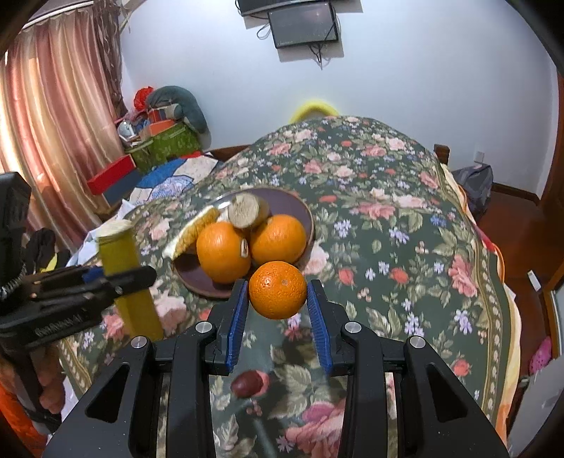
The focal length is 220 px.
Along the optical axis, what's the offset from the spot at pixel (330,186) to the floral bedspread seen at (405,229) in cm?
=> roughly -13.4 centimetres
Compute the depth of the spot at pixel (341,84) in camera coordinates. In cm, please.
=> roughly 110.0 centimetres
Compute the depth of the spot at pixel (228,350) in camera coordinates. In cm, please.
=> roughly 6.9 centimetres
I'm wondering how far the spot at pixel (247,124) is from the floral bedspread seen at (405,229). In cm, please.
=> roughly 154.2 centimetres
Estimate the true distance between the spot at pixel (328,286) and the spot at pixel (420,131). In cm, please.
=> roughly 148.1 centimetres
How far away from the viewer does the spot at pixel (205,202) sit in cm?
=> roughly 40.1 centimetres
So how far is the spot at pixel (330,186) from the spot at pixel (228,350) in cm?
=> roughly 35.7 centimetres
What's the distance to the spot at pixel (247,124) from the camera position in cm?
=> roughly 149.6 centimetres
